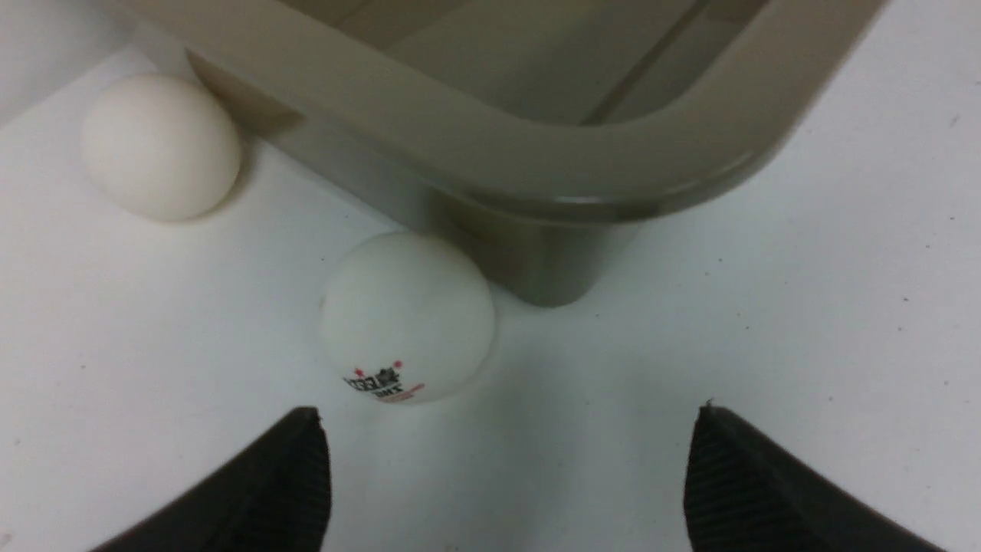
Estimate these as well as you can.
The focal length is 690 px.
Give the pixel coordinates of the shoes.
Can't see any shoes.
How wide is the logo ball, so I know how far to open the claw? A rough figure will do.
~40 millimeters.
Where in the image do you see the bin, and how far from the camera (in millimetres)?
(490,160), 97 millimeters
